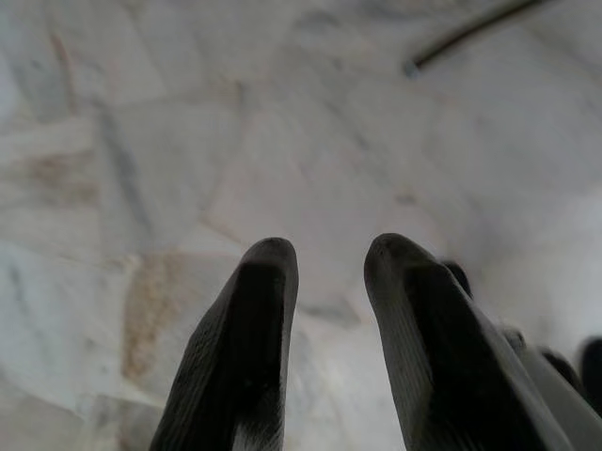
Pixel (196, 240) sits 81.0cm from the camera.
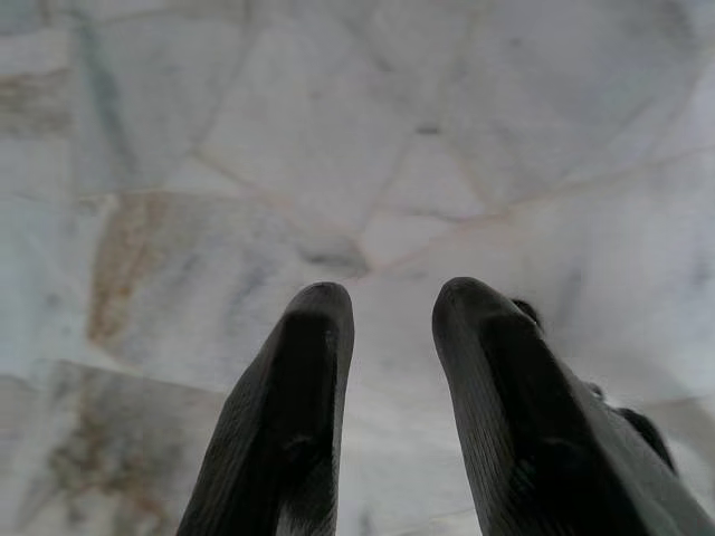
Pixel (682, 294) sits 63.2cm from the camera.
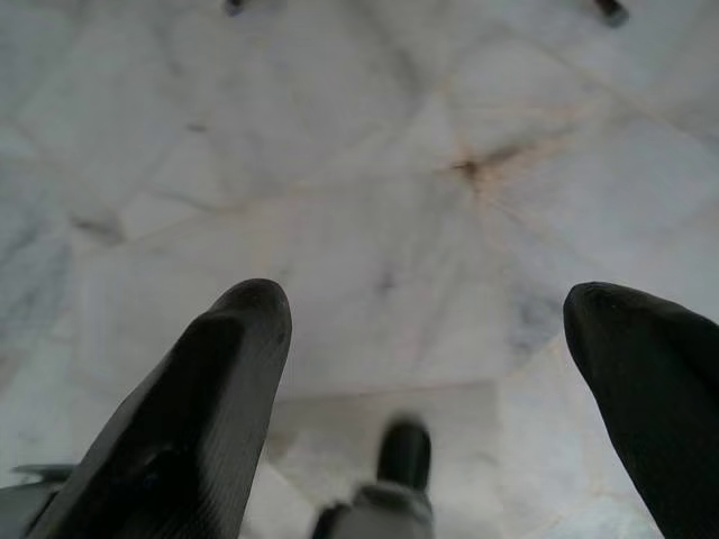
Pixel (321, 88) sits 80.5cm from the camera.
